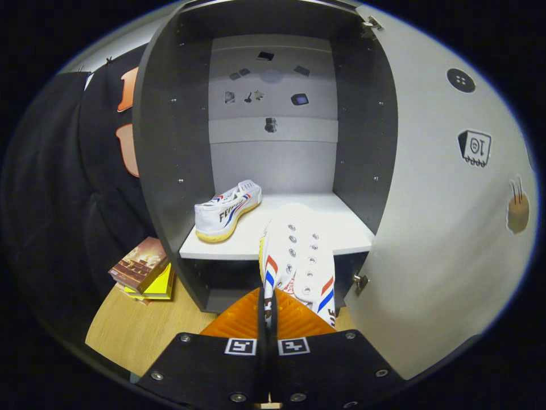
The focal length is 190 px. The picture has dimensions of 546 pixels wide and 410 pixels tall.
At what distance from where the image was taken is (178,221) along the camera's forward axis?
0.959 ft

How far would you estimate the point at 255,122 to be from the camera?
444 millimetres

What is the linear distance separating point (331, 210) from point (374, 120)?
0.819 ft

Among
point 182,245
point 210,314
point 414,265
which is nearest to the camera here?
point 414,265

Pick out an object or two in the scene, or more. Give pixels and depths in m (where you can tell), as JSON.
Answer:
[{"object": "open cabinet", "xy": [172, 142], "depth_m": 0.266}, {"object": "shelf", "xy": [348, 236], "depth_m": 0.319}, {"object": "white shoe", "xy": [297, 256]}]

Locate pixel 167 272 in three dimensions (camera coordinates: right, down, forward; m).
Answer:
(-0.332, 0.240, 0.482)

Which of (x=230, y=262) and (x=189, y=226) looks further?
(x=230, y=262)

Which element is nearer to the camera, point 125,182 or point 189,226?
point 189,226

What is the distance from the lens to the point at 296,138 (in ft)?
1.534

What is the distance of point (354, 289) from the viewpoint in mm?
318

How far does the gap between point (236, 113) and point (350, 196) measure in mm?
378

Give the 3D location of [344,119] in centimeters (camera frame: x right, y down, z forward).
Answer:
(18.0, -24.7, 39.7)

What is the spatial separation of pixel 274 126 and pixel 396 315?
0.527m

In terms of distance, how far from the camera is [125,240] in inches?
29.25

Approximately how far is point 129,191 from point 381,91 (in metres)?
0.977

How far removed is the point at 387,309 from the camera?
20.0 centimetres

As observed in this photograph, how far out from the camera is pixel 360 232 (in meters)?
0.329

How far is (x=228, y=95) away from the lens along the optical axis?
0.404 metres
